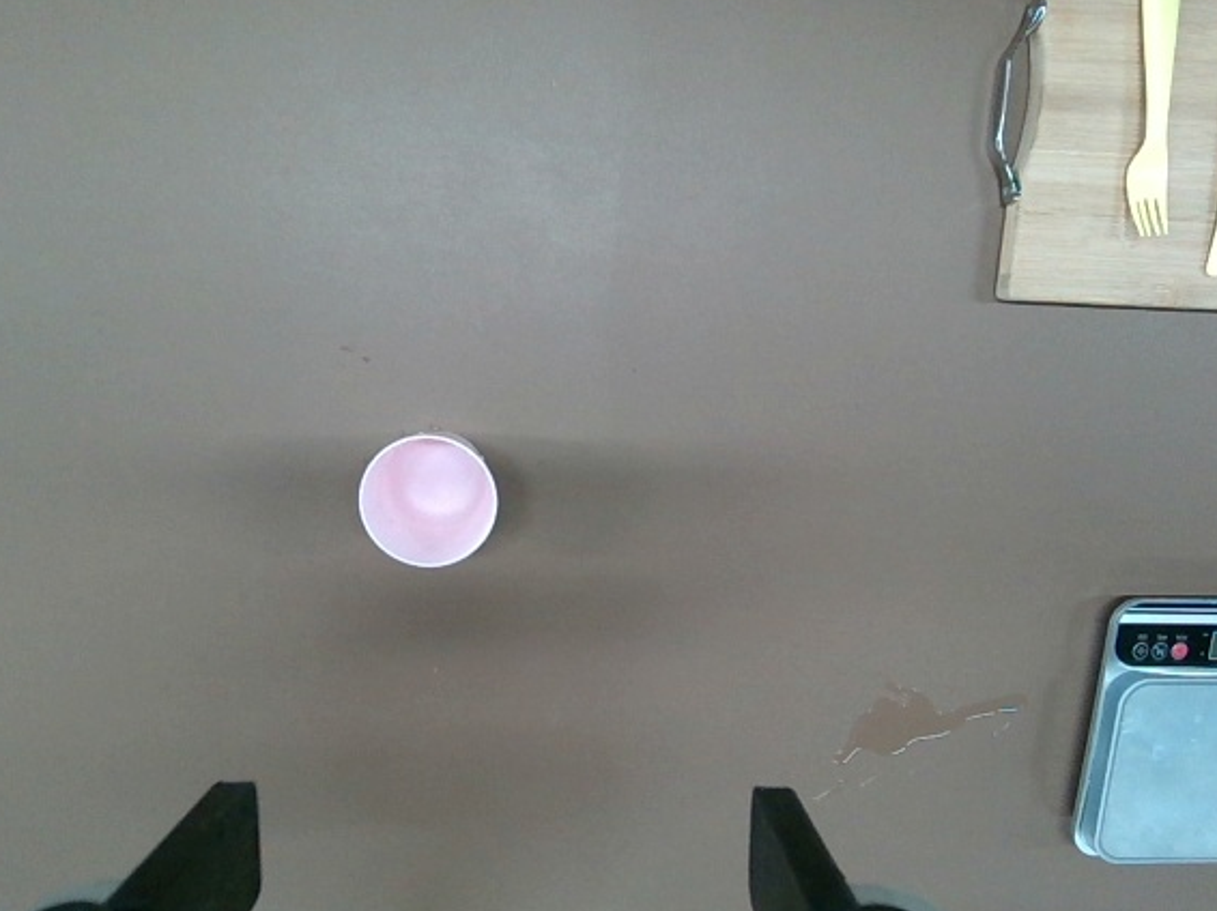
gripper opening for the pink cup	83 millimetres
